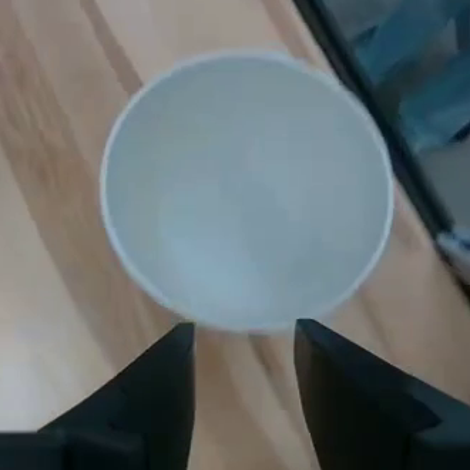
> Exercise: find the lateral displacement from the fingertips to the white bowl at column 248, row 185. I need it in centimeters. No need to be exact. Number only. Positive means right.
+2
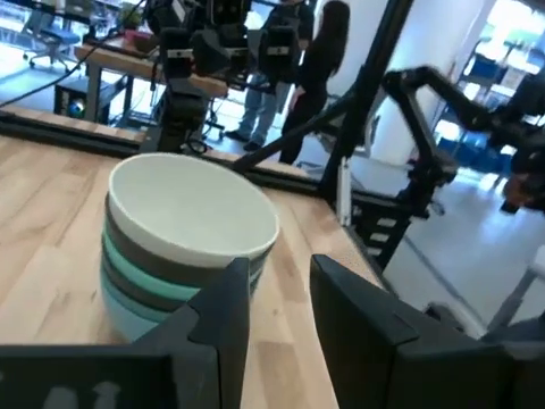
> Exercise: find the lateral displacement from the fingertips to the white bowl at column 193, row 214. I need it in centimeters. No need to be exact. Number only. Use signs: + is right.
-6
